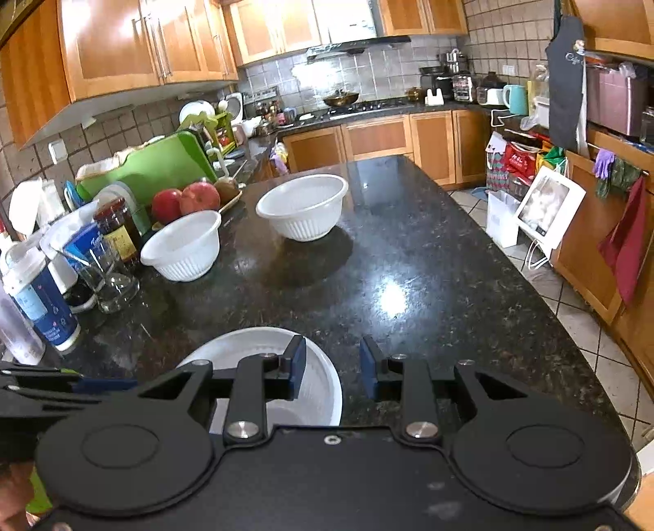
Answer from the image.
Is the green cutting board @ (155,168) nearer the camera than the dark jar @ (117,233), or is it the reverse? The dark jar
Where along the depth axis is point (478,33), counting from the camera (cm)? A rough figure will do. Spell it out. One hundred ninety-three centimetres
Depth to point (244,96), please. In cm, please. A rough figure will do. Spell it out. Two hundred fifty-four centimetres
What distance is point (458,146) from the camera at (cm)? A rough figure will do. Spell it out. Two hundred forty-nine centimetres
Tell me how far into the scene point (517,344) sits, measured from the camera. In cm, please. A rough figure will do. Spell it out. Twenty-one centimetres
